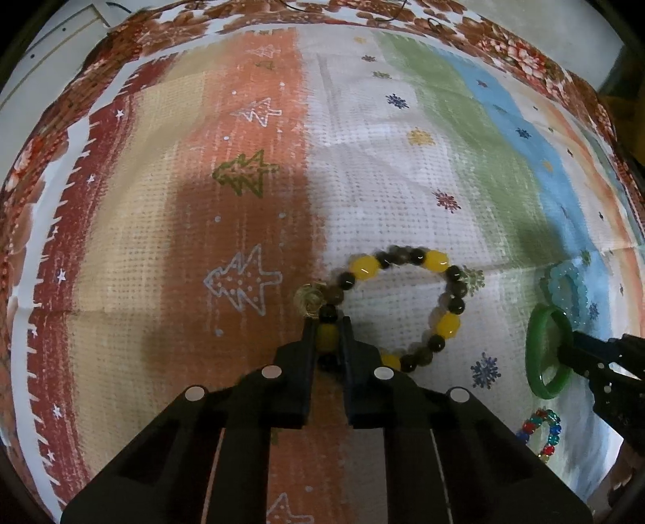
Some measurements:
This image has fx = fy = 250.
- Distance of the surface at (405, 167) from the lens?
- Roughly 6.3 inches
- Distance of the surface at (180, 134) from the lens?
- Roughly 6.1 inches
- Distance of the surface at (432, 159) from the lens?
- Roughly 6.6 inches
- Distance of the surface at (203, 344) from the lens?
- Roughly 4.3 inches
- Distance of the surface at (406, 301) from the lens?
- Roughly 5.0 inches
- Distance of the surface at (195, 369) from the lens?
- Roughly 4.1 inches
